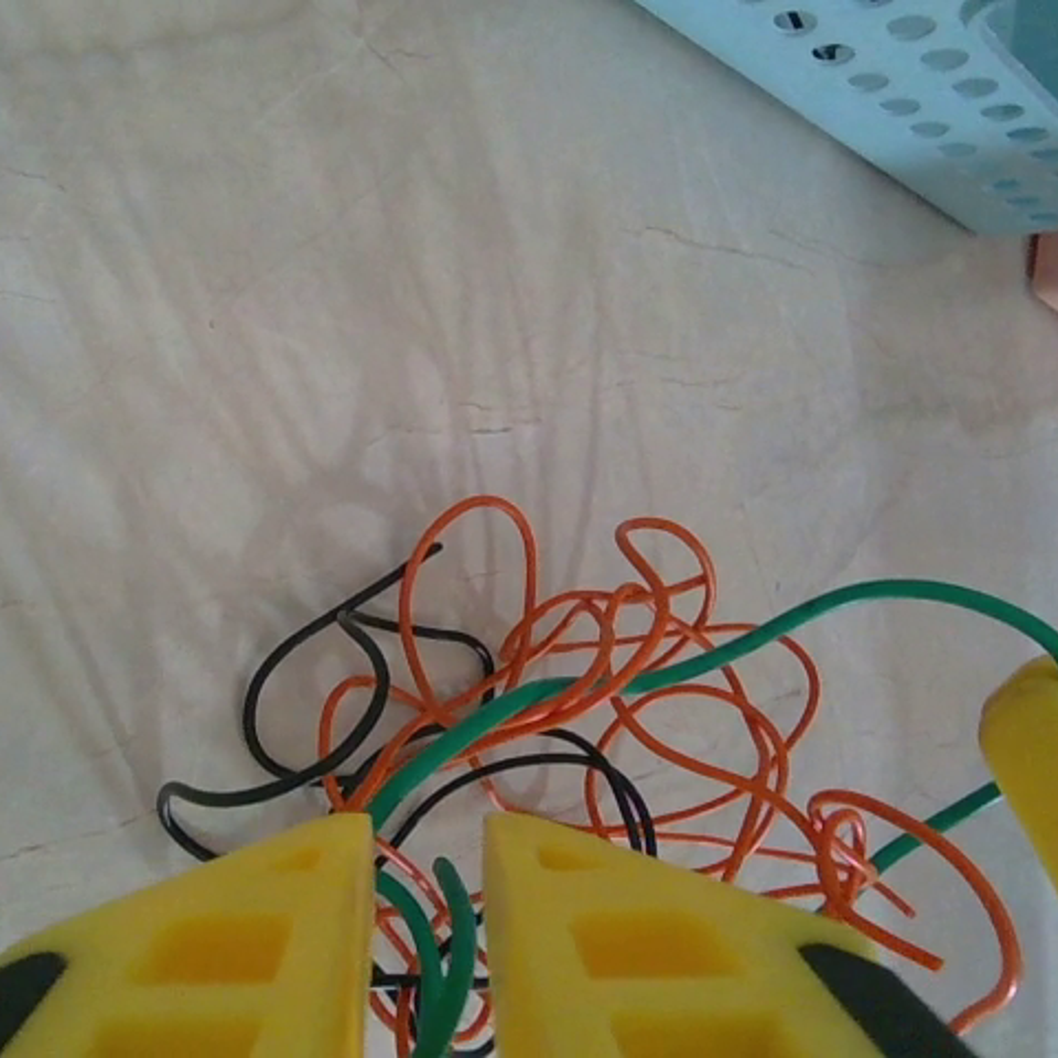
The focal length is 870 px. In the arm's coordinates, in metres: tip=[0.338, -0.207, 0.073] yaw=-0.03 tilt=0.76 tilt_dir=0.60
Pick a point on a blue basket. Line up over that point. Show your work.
Blue basket: pixel (970, 98)
Going straight down, the gripper lands at: (218, 748)
Error right in the picture ≈ 0.153 m
Error up in the picture ≈ 0.126 m
Picture right, in the arm's axes = (cos(yaw), sin(yaw)) = (cos(-0.03), sin(-0.03)) = (1.000, -0.030)
Picture up, in the arm's axes = (-sin(yaw), cos(yaw)) = (0.030, 1.000)
Move = error right × picture right + error up × picture up = 0.153 × (1.000, -0.030) + 0.126 × (0.030, 1.000) = (0.157, 0.121) m
New position = tip + move = (0.338, -0.207) + (0.157, 0.121) = (0.495, -0.086) m
Length of the move = √(0.157² + 0.121²) = 0.198 m
Already lined up (within 0.02 m)? 0.198 ≥ 0.02, so no
